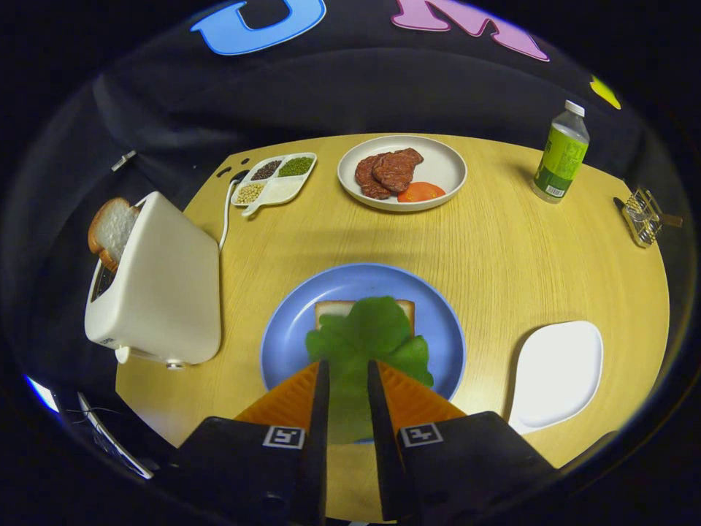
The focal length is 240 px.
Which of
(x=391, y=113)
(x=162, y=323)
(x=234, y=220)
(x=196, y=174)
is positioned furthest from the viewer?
(x=196, y=174)

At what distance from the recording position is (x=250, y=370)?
240mm

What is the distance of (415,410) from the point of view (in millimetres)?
82

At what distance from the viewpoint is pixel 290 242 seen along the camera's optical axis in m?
0.33

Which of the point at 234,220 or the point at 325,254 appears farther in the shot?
the point at 234,220

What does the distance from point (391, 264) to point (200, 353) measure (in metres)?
0.26

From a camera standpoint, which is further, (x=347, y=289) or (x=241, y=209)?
(x=241, y=209)

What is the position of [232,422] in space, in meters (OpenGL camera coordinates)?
(-0.043, -0.066, -0.060)

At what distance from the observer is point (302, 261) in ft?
1.02

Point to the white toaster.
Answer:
(160, 285)

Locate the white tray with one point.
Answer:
[556, 374]

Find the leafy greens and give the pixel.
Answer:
[366,337]

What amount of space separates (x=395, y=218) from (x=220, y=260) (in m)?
0.28

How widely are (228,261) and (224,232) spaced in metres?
0.07

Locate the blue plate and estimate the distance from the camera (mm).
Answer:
[284,343], 238 mm

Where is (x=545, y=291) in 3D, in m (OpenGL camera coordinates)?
(0.234, -0.035, -0.215)

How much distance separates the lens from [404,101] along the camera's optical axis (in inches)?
15.77

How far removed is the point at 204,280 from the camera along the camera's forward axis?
272 millimetres

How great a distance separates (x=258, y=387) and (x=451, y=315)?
0.753ft

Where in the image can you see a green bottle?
[561, 153]

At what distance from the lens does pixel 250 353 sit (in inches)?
9.92

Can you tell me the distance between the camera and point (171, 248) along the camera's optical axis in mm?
223

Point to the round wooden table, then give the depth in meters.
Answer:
(496,241), 0.266 meters
